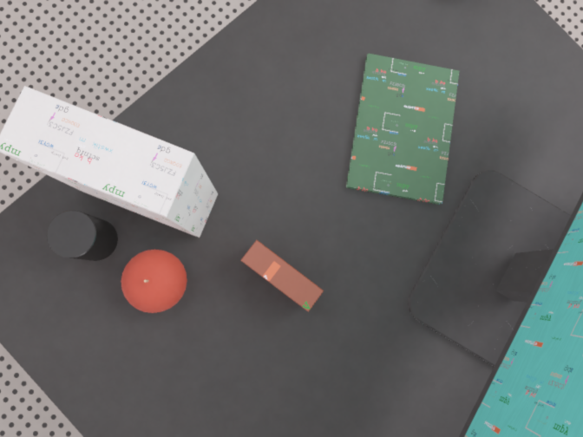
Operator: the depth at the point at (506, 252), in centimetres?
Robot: 60.6 centimetres
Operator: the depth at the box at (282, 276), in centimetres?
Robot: 52.9 centimetres
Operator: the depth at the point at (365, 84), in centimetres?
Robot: 62.5 centimetres
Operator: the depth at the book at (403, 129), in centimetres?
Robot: 62.0 centimetres
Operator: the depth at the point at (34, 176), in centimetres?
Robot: 138.3 centimetres
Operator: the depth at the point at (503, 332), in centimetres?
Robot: 59.3 centimetres
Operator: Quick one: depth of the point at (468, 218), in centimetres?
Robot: 60.9 centimetres
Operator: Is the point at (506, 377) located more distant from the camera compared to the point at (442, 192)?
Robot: no
